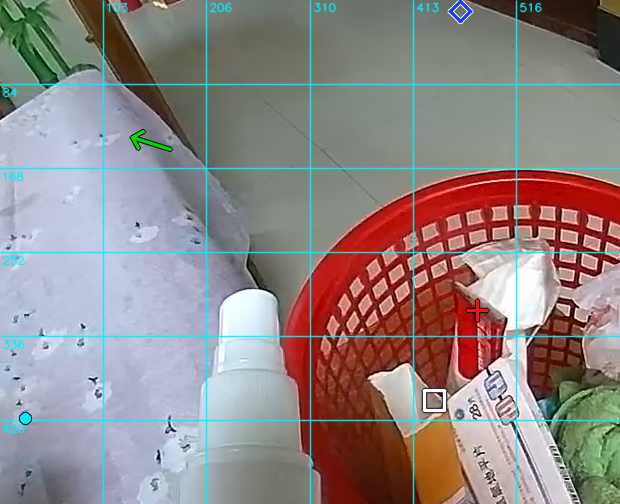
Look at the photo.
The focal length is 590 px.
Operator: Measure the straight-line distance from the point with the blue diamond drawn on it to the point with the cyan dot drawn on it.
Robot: About 251.9 centimeters
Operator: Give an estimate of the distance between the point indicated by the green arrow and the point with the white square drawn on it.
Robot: About 39.6 centimeters
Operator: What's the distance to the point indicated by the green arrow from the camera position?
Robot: About 52.8 centimeters
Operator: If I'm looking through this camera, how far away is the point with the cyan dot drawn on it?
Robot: About 30.6 centimeters
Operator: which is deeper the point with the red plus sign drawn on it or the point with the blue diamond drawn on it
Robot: The point with the blue diamond drawn on it
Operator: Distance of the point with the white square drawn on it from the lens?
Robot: About 24.0 centimeters
